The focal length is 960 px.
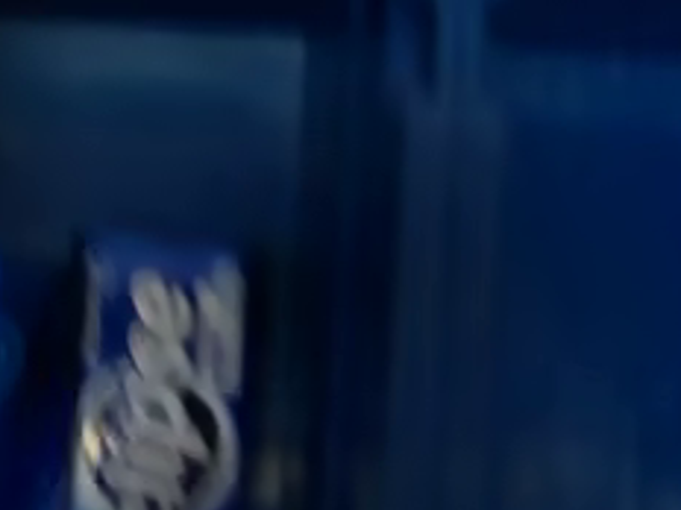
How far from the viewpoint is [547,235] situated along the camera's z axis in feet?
0.730

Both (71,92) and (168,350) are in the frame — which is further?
(71,92)

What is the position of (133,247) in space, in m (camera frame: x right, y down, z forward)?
(-0.040, -0.002, 0.183)

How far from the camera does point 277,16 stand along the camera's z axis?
0.205 meters

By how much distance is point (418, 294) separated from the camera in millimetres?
132

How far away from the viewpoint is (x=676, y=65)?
232 millimetres

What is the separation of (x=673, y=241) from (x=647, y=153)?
20mm

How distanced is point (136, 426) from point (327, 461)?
0.038 metres

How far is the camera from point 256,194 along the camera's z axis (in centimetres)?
20.8

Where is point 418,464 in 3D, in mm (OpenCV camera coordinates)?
(10, 28, 128)

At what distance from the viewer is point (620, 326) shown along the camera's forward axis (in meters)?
0.222

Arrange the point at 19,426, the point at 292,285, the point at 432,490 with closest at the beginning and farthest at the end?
the point at 432,490
the point at 19,426
the point at 292,285

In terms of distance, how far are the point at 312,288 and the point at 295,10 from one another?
0.058 meters

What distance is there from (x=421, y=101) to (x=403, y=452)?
0.155 feet

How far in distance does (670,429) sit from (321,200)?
0.093 metres

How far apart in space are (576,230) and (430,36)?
0.095m

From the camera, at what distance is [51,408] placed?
0.568 ft

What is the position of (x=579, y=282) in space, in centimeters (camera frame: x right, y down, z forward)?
(5.0, 0.7, 22.2)

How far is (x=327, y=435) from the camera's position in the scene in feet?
0.539

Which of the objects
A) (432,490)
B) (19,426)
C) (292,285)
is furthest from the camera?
(292,285)

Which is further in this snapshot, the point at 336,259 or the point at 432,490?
the point at 336,259

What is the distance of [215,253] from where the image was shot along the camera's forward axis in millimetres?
187

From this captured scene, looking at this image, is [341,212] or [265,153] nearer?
[341,212]
